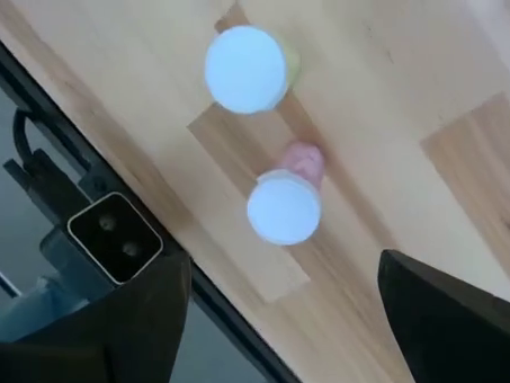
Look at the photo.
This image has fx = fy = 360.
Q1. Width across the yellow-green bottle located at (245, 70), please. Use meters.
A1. ~0.027 meters.

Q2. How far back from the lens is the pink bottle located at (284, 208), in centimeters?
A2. ~12.6 centimeters.

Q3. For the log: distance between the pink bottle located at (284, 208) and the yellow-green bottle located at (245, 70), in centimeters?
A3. ~4.7 centimeters.

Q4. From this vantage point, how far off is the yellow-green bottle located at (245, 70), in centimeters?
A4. ~11.1 centimeters.

